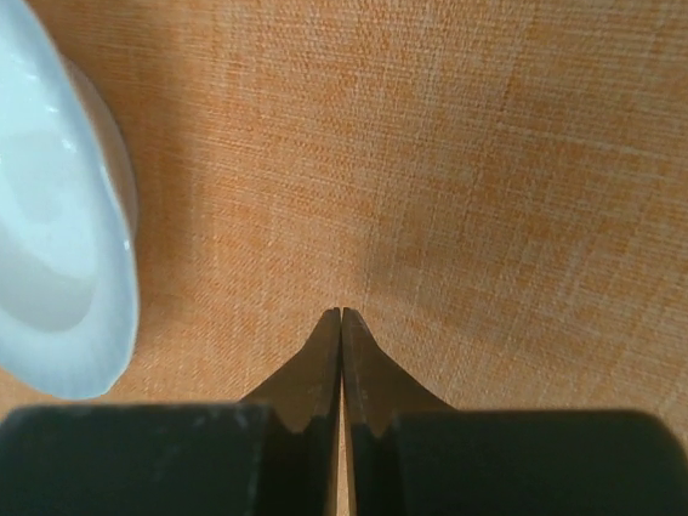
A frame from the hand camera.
Question: Verify: pixel column 485, row 372 has smaller depth from the camera than pixel column 24, row 156.
Answer: Yes

Question: Give the 3D distance separating pixel column 24, row 156 and pixel column 541, row 239. In m, please.
Answer: 0.210 m

Question: Give me the range from the camera to pixel column 57, row 334. In m, please.
Answer: 0.218 m

Question: Say whether pixel column 512, row 135 is located less than 0.09 m from the camera that shot this.
Answer: No

Question: Can you estimate how far pixel column 38, row 114 is from pixel column 57, row 334? In m, please.
Answer: 0.098 m

